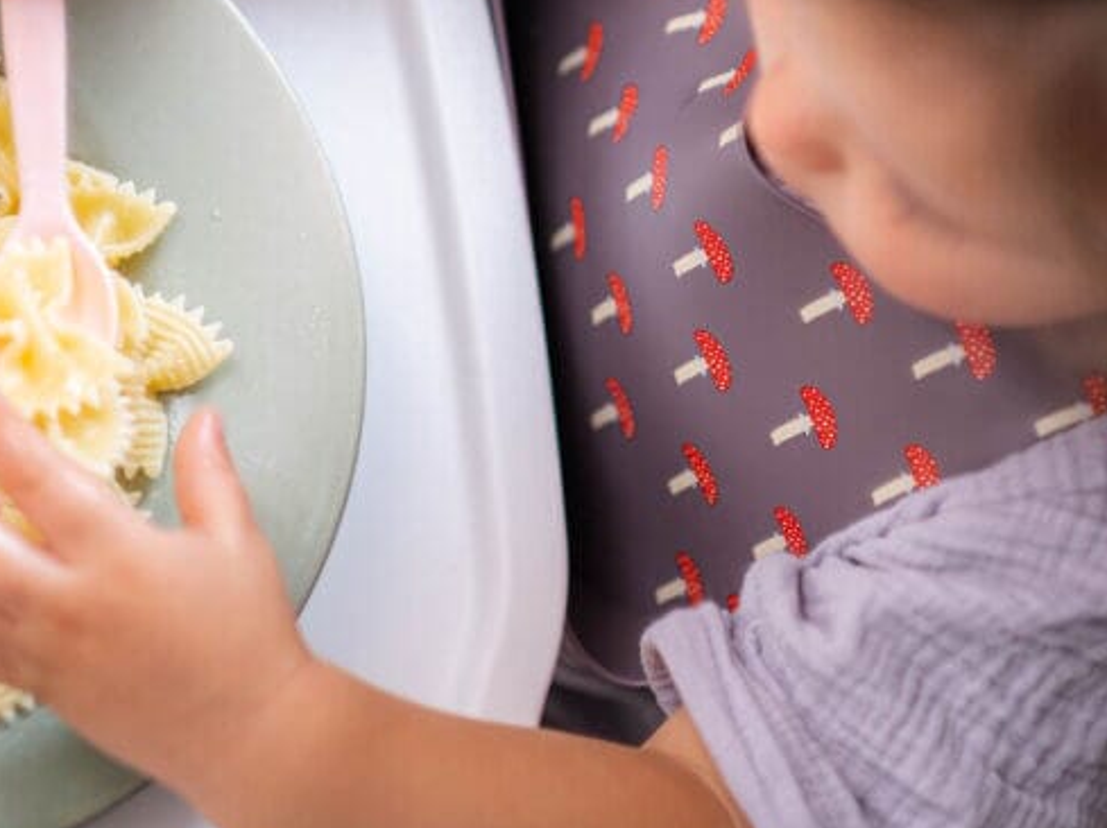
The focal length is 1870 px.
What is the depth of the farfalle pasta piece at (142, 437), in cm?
61.7
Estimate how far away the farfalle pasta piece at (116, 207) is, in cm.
62.9
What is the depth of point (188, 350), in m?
0.618
